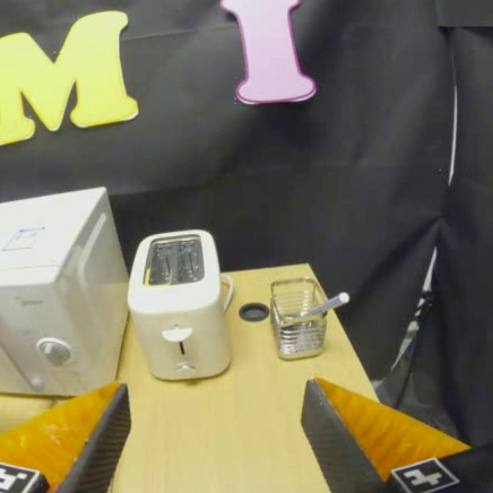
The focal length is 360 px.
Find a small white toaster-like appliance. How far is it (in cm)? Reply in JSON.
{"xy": [174, 294], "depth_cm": 45.1}
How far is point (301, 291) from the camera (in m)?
0.555
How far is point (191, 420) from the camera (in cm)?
44.2
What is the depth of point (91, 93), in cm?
69.3
